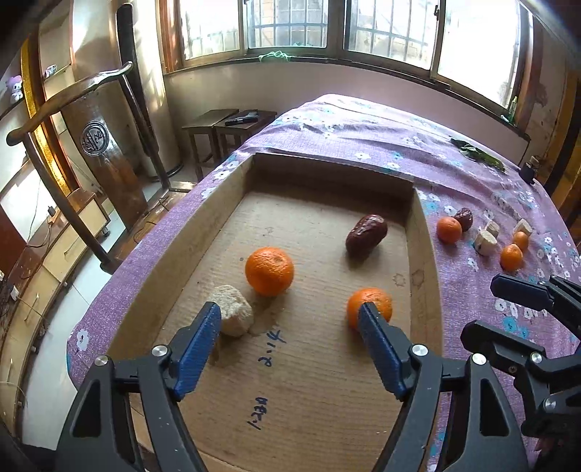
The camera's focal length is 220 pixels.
What's the z-distance of point (x=152, y=315) from the camera? A rough figure will do. Answer in a sentence.
It's 6 inches away.
Compare the depth of point (x=275, y=85) and point (x=189, y=167). Which is farther? Answer in a sentence.
Point (x=189, y=167), it's more distant.
What is the distance between point (x=189, y=167) and point (x=127, y=214), measured point to point? A rough figure will do. Answer in a sentence.
I get 54 inches.
Estimate how far point (x=152, y=315) lies from point (x=275, y=85) in the physical scene. A rough figure will do. Answer in a sentence.
They're about 59 inches apart.
